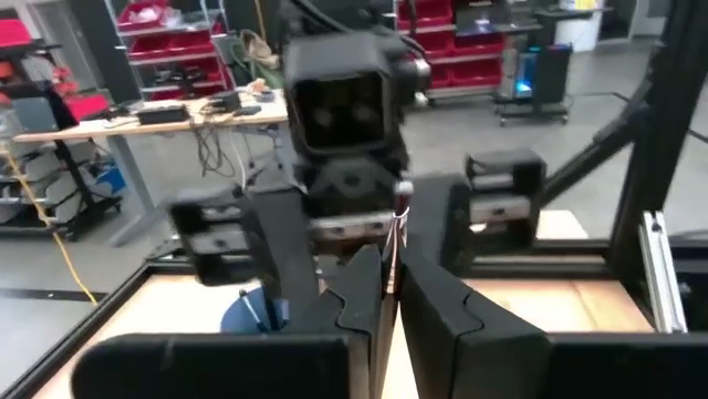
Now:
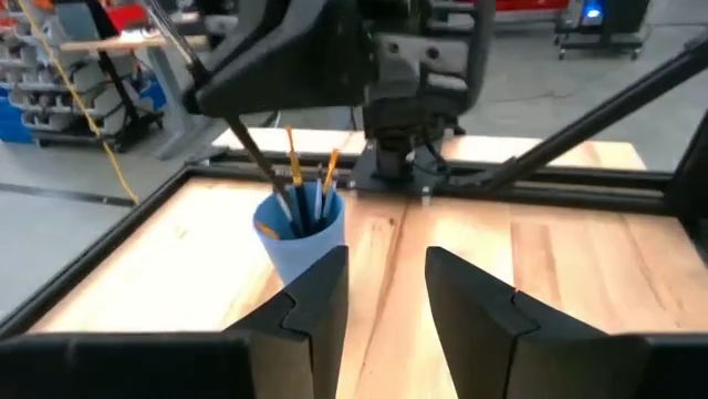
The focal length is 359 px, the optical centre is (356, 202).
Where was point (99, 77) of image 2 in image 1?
[53, 165]
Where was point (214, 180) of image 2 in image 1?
[176, 276]
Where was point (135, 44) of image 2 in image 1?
[94, 133]
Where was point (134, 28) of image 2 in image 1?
[94, 118]
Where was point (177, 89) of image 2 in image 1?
[137, 172]
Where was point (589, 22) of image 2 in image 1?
[521, 95]
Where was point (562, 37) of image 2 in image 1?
[501, 107]
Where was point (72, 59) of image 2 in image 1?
[25, 149]
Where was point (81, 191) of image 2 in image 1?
[27, 287]
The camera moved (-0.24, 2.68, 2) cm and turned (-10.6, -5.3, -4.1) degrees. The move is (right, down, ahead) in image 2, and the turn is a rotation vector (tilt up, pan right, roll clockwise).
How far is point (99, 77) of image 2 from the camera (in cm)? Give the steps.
Same point in image 1: (53, 165)
Lens distortion: small
Corrected for the turn = (53, 165) rotated by (10.6, 5.3, 4.1) degrees = (101, 81)
Disparity in y = 81 − 77 = 4 px, too small to triangulate
Depth ≈ 245.0 cm
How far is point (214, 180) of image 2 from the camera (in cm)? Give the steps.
Same point in image 1: (176, 276)
Lens distortion: small
Corrected for the turn = (176, 276) rotated by (10.6, 5.3, 4.1) degrees = (216, 196)
Disparity in y = 196 − 180 = 16 px
Pixels from centre = 196 − 202 = -6 px
Depth = (focal length × move down − pixels from centre × move ahead) / disparity = (359 × 2.68 − (-6) × 2) / 16 = (962.12 − (-12)) / 16 = 974.12 / 16 = 60.9 cm
